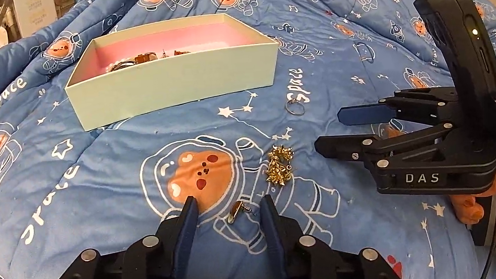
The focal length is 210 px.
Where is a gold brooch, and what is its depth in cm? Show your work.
Pixel: (280, 169)
Opposite edges: (268, 165), (291, 166)
Apparent span = sqrt((291 - 268)^2 + (166 - 165)^2) = 23 px
Physical span ≈ 1.6 cm
Depth = focal length * physical span / apparent span = 210 * 1.6 / 23 = 14.6 cm
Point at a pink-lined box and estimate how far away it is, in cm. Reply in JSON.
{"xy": [229, 56], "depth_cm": 17.6}
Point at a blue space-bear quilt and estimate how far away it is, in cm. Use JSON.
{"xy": [324, 18], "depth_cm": 41.8}
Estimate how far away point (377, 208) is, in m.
0.115
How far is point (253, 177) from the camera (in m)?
0.135
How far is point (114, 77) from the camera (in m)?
0.147
